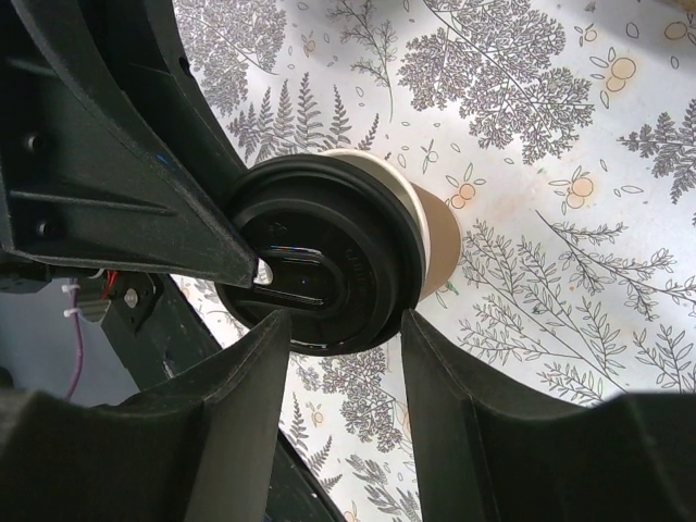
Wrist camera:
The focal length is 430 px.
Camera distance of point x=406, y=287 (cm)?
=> around 16.6 centimetres
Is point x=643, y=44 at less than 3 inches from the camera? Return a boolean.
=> false
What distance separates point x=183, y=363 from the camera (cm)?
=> around 40.5 centimetres
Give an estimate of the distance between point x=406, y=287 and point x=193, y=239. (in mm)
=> around 81 millimetres
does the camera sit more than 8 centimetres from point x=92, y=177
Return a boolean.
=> true
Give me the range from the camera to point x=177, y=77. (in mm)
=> around 158 millimetres
